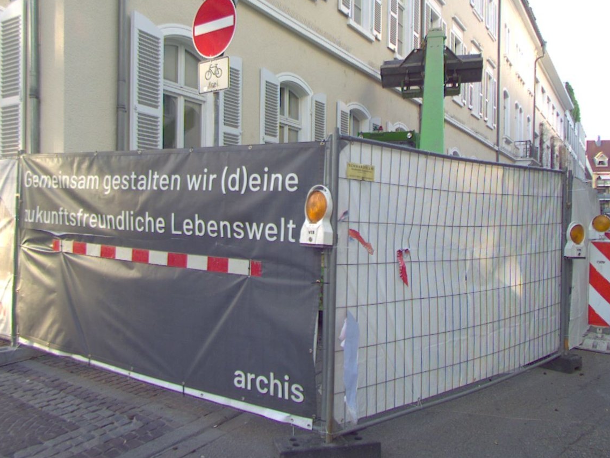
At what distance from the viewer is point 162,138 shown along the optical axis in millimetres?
7016

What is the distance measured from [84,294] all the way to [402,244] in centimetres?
278

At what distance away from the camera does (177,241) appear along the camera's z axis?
402 centimetres

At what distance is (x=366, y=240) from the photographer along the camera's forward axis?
3.52 meters

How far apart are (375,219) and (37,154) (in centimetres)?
431

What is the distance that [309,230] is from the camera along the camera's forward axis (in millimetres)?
3334

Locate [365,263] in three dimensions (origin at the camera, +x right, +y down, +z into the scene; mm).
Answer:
(393, 218, 3537)

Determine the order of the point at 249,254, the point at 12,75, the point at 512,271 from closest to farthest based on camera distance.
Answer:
1. the point at 249,254
2. the point at 512,271
3. the point at 12,75

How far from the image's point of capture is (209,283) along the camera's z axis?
386cm

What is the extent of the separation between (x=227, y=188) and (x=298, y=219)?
0.61 meters

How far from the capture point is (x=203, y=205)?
384cm

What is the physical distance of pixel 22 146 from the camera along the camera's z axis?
609cm

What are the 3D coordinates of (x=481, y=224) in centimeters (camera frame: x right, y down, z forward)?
(146, -4, 450)

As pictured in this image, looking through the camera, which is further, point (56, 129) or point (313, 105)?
point (313, 105)

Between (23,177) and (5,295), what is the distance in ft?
3.84

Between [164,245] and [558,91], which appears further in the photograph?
[558,91]

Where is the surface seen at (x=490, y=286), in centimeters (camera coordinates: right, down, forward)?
(158, 47, 463)

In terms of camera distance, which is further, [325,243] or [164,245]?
[164,245]

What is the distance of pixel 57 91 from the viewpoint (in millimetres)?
5808

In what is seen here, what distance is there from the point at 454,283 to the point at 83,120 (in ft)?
14.4

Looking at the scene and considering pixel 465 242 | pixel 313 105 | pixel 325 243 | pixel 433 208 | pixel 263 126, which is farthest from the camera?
pixel 313 105

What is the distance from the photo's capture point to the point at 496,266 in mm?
4707

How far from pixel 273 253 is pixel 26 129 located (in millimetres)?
4176
